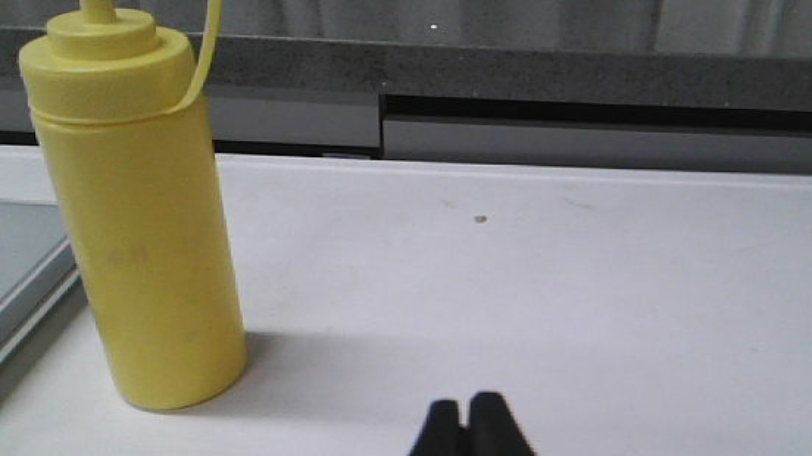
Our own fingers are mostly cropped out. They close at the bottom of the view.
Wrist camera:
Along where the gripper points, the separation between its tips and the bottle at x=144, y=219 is 17.2 centimetres.
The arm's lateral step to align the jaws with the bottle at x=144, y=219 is 13.0 centimetres to the left.
